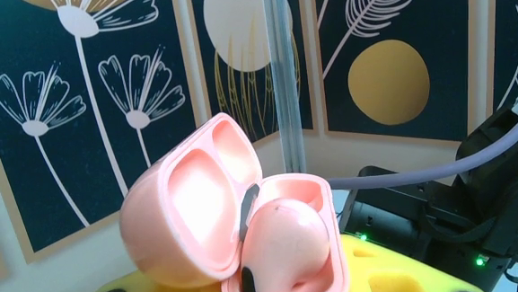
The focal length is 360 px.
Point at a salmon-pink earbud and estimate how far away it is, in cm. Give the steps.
Pixel: (285, 243)
Endpoints: (243, 245), (326, 259)
Apparent size = sqrt((326 - 243)^2 + (259 - 245)^2) = 84 px
Actual size: about 1.5 cm
Distance = focal length * actual size / apparent size = 360 * 1.5 / 84 = 6.4 cm
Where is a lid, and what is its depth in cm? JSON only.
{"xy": [206, 176], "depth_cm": 7.5}
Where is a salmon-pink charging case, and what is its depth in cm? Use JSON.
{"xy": [180, 215], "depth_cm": 6.2}
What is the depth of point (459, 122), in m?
0.68
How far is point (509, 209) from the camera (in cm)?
21.7
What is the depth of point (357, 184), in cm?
26.1
